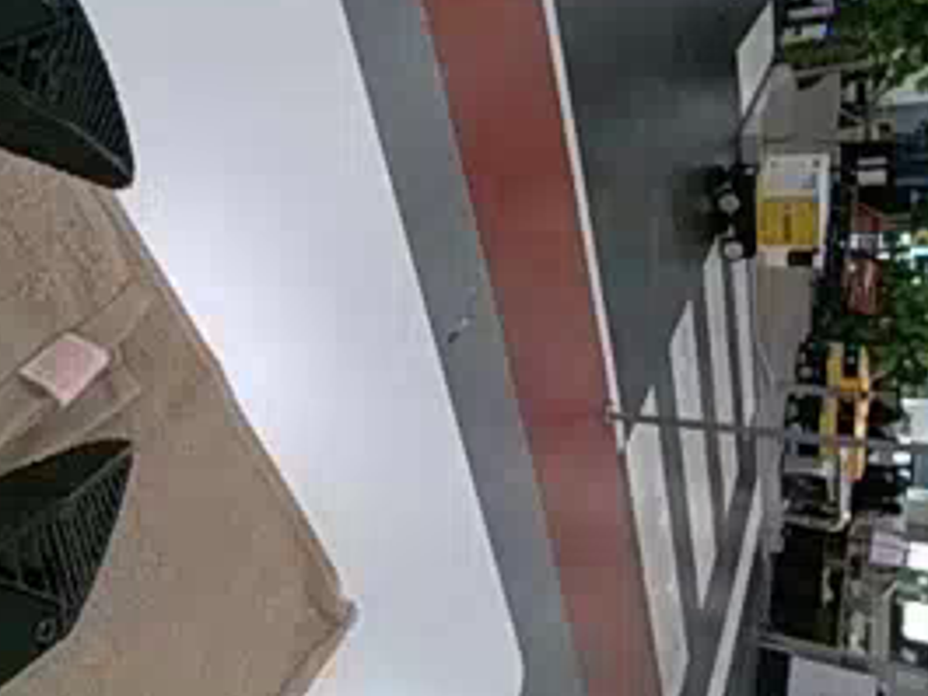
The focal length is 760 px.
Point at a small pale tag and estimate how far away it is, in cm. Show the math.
Location: (64, 368)
Endpoints: (43, 386), (90, 339)
Size in pixels = sqrt((90 - 43)**2 + (386 - 339)**2) = 66 px
True size ~ 2.7 cm
Distance from the camera = focal length * true size / size in pixels = 760 * 2.7 / 66 = 31.1 cm
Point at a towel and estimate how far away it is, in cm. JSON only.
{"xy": [208, 505], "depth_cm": 38.9}
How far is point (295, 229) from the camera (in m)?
0.450
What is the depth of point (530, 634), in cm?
287.6
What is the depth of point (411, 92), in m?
2.118
